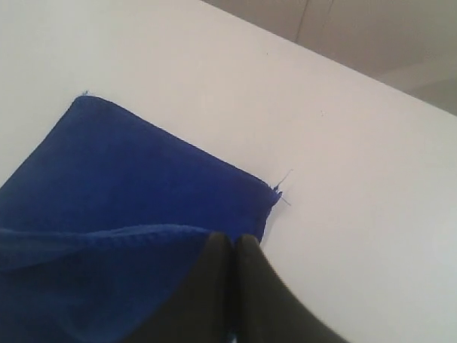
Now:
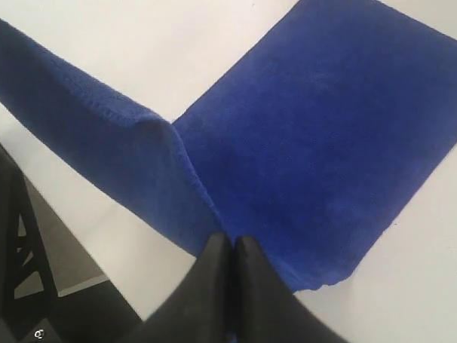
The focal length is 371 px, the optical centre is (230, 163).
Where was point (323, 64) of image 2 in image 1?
[82, 222]
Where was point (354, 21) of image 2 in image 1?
[116, 161]
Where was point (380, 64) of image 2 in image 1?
[147, 216]
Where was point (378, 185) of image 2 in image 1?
out of view
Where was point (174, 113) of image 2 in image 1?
out of view
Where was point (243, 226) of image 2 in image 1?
out of view
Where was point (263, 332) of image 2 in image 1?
on the gripper
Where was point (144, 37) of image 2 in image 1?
out of view
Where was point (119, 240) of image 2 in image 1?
out of view
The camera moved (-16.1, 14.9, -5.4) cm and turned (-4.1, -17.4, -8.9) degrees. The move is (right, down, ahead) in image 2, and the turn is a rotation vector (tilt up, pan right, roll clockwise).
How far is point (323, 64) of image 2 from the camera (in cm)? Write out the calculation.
In image 1: (82, 222)
Lens distortion: small
With the camera's turn undone = (82, 222) rotated by (4.1, 17.4, 8.9) degrees = (197, 178)
Shift in x = 197 - 323 = -126 px
Pixels from centre = 197 - 230 = -33 px
Depth = (focal length * move right - pixels from centre * move ahead) / shift = (371 * (-16.1) - (-33) * (-5.4)) / (-126) = (-5973.1 - 178.2) / (-126) = -6151.3 / (-126) = 48.8 cm
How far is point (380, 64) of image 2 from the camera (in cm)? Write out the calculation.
In image 1: (147, 216)
Lens distortion: small
With the camera's turn undone = (147, 216) rotated by (4.1, 17.4, 8.9) degrees = (256, 184)
Shift in x = 256 - 380 = -124 px
Pixels from centre = 256 - 230 = 26 px
Depth = (focal length * move right - pixels from centre * move ahead) / shift = (371 * (-16.1) - 26 * (-5.4)) / (-124) = (-5973.1 - (-140.4)) / (-124) = -5832.7 / (-124) = 47.0 cm
